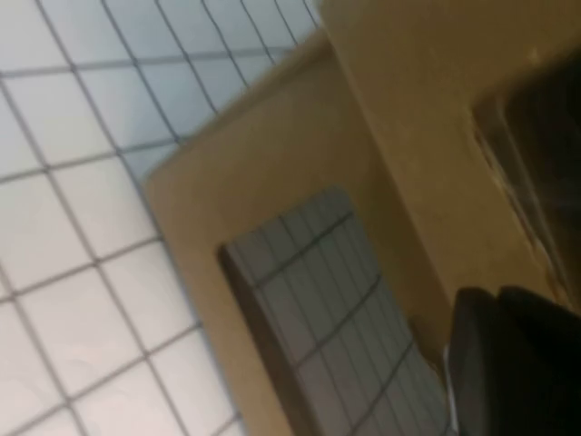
<question>I'd like the distance from the camera to the surface at column 82, row 188. Use cm. A rough figure will do. Say it as you would aloud.</question>
<answer>Twenty-eight centimetres</answer>
<question>I'd like the distance from the camera to the surface at column 299, row 381. Use cm. A rough figure will do. Say it as you would aloud.</question>
<answer>Twenty-seven centimetres</answer>
<question>I'd like the distance from the camera to the surface at column 286, row 123. Use cm. A rough figure will do. Say it as you would aloud.</question>
<answer>Twenty-four centimetres</answer>
